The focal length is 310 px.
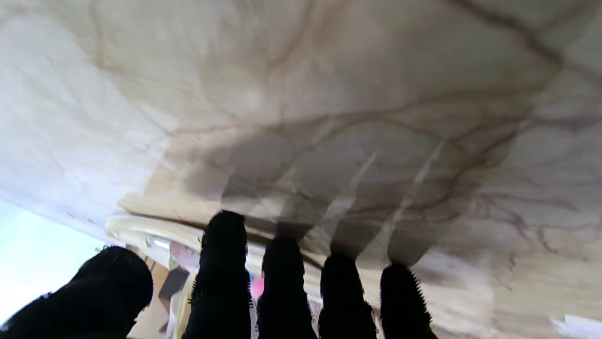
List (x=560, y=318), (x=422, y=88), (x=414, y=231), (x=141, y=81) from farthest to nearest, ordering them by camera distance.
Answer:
(x=560, y=318)
(x=414, y=231)
(x=141, y=81)
(x=422, y=88)

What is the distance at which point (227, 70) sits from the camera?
6.5 cm

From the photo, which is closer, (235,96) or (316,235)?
(235,96)

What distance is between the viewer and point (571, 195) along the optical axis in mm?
63

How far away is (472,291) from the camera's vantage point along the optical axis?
14.4 centimetres

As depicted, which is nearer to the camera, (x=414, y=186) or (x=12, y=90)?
(x=414, y=186)

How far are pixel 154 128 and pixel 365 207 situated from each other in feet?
0.237

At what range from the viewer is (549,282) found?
0.343 ft

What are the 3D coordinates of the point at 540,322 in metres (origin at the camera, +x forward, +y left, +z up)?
(0.153, -0.121, -0.078)

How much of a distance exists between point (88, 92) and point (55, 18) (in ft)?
0.094

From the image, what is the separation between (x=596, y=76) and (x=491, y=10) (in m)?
0.017

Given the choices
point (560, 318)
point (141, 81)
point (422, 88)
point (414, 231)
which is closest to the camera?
point (422, 88)

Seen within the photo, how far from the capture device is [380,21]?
4.5 cm

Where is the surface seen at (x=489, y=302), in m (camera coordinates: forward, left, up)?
(0.149, -0.093, -0.065)

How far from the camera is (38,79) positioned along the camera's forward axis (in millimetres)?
97

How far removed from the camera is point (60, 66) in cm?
8.5

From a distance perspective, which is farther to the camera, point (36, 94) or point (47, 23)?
point (36, 94)

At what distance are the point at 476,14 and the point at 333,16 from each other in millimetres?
19

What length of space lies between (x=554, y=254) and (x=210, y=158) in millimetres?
107

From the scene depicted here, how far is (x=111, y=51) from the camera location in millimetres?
72

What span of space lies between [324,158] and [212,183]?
0.201 ft

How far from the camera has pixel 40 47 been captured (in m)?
0.080

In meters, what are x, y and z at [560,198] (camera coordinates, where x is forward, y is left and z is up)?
(0.065, -0.054, -0.006)
